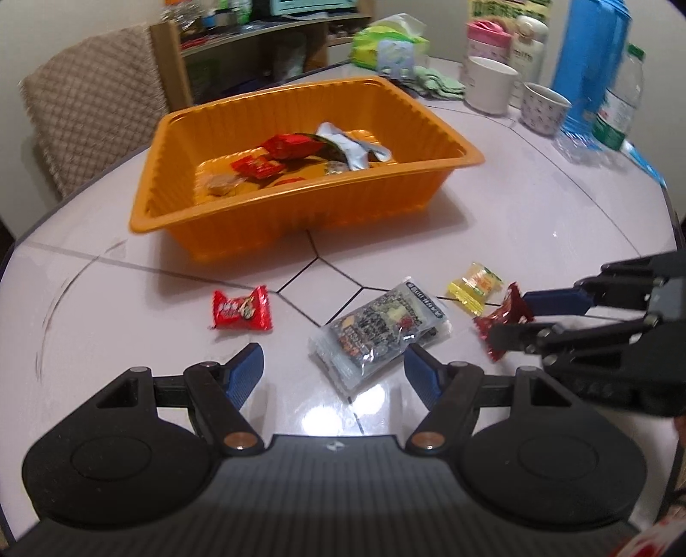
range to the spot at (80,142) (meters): 0.669
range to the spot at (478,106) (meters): 0.442
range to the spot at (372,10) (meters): 1.045
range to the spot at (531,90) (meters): 0.378
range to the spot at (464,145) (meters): 0.244
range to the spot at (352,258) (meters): 0.255
